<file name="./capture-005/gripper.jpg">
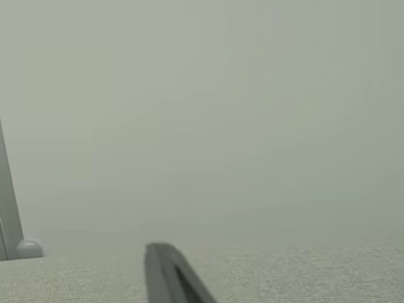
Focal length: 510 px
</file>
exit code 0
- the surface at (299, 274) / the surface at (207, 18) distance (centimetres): 38.7
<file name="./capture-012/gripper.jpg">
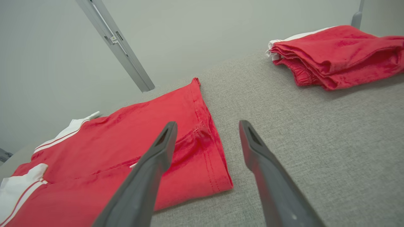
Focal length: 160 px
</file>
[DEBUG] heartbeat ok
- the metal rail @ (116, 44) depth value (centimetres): 60.7
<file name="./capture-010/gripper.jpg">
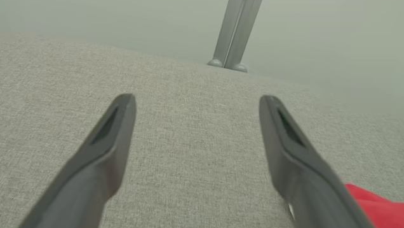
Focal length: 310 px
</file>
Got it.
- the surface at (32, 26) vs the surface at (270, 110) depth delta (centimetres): 62.2
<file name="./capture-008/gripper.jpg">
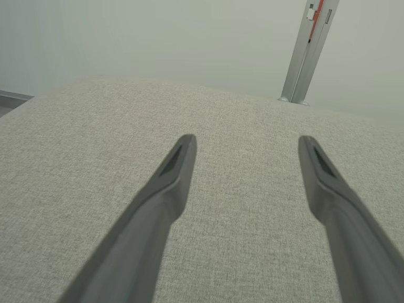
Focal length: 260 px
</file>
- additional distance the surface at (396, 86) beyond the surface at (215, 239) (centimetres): 42.7
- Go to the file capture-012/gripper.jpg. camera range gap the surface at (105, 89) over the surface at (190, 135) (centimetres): 53.9
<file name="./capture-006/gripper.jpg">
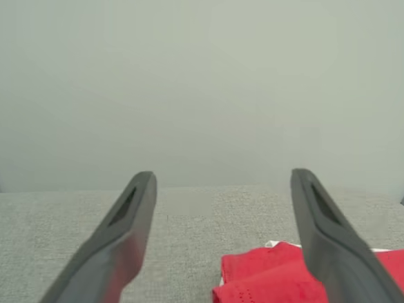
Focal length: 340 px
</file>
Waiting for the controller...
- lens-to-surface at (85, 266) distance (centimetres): 7.4
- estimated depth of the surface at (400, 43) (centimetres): 59.4
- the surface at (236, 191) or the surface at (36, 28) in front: surface at (236, 191)
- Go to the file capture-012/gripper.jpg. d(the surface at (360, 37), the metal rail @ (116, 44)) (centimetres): 71.1
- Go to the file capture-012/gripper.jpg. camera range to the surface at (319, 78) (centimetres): 19.3
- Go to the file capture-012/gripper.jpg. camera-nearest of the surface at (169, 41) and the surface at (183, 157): surface at (183, 157)
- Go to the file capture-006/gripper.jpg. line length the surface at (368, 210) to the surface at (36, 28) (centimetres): 50.6
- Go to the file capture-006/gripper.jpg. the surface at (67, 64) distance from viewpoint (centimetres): 53.4
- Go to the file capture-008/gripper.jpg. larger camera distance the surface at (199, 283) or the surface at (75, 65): surface at (75, 65)
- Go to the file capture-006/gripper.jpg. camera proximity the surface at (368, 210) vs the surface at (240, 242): surface at (240, 242)
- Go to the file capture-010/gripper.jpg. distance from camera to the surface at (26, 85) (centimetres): 31.7
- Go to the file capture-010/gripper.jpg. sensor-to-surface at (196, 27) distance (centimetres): 73.2
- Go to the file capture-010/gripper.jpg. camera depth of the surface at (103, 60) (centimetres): 39.8
